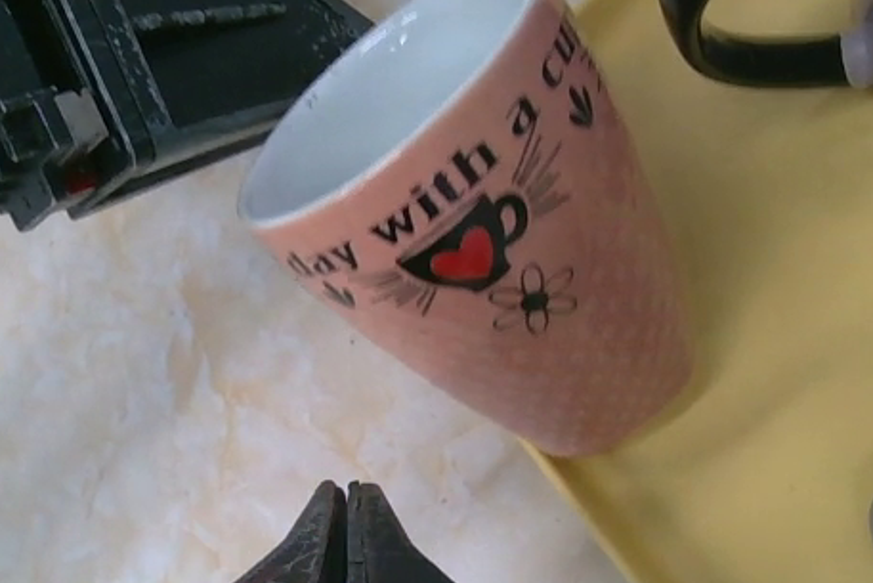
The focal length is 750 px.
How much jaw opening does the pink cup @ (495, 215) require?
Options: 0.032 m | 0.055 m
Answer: 0.055 m
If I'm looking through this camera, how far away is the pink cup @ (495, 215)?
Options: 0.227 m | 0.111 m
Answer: 0.111 m
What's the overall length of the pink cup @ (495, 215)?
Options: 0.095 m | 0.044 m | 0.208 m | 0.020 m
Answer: 0.095 m
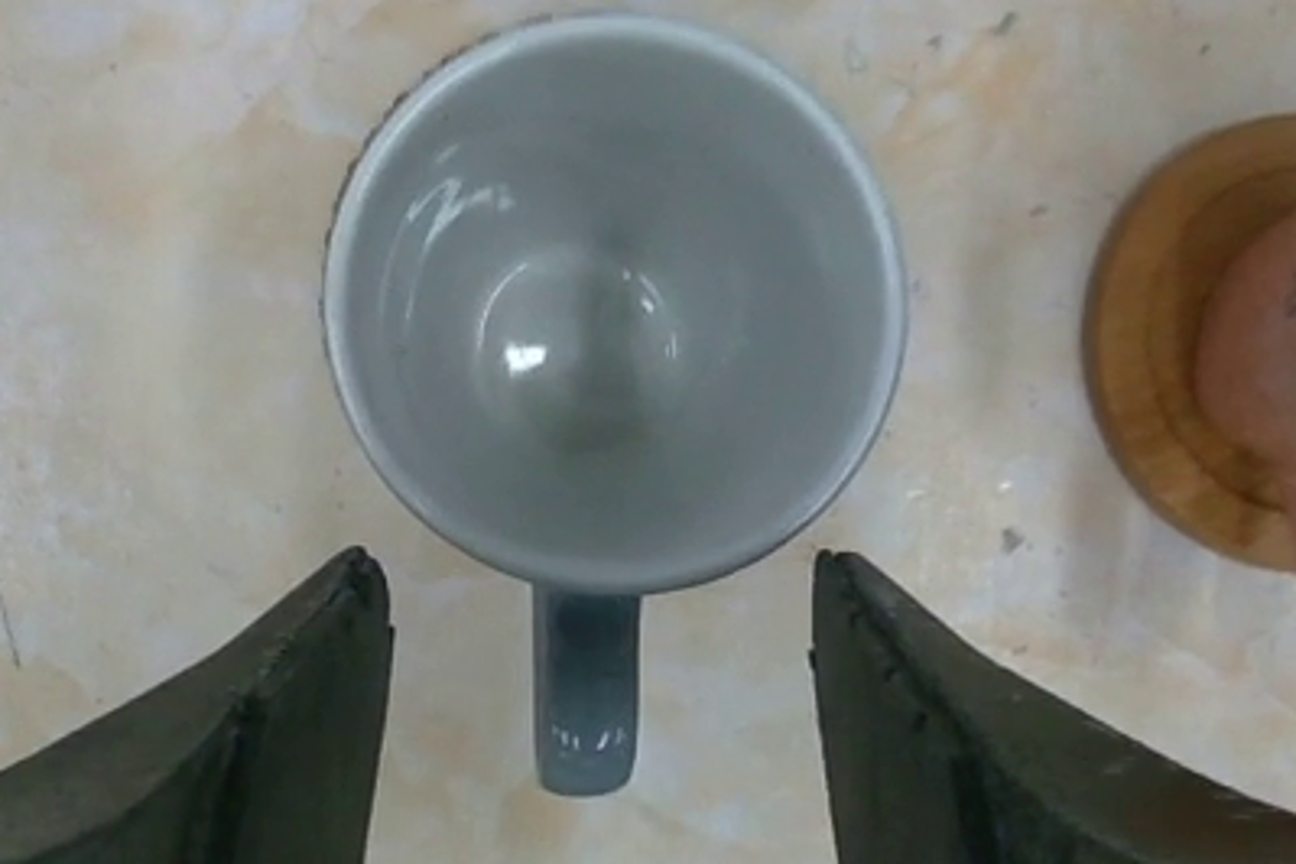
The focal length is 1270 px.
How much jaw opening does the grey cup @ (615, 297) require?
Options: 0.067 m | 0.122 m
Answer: 0.067 m
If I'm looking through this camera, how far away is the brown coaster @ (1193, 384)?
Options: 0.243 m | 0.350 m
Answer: 0.243 m
